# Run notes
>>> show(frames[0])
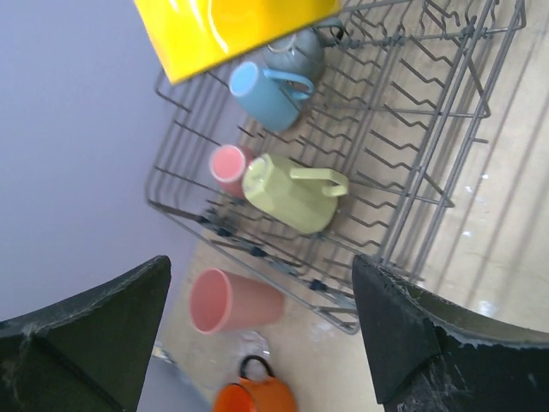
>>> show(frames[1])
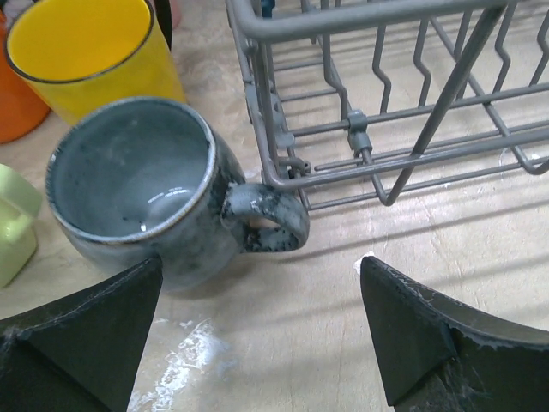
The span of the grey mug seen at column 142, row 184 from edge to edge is 102 millimetres.
